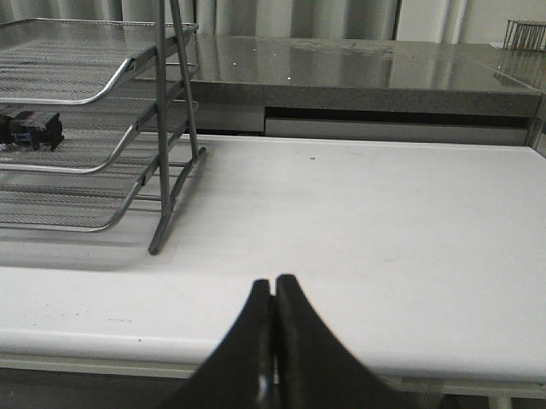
The depth of the surface at 507,226 is 50.9 cm.
By my estimate, the surface at 405,254 is 45.1 cm from the camera.
As the crow flies, the surface at 507,226 to the surface at 405,254 is 15.3 cm.
